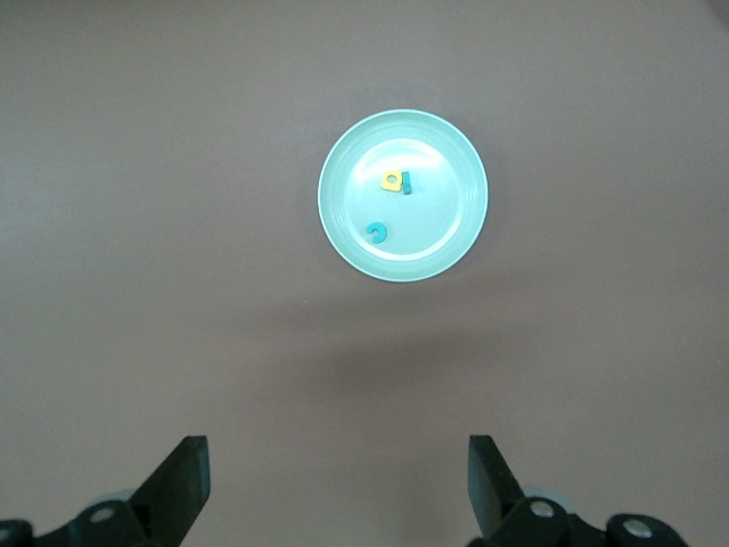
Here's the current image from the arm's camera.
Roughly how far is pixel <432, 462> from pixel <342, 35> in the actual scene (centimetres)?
About 54.8 centimetres.
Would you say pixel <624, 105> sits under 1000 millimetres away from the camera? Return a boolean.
True
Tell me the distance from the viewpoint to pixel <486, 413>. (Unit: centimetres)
Its depth is about 57.9 centimetres.
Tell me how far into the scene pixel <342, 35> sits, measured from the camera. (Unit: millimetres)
506 millimetres or so.
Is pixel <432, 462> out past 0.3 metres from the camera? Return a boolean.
True
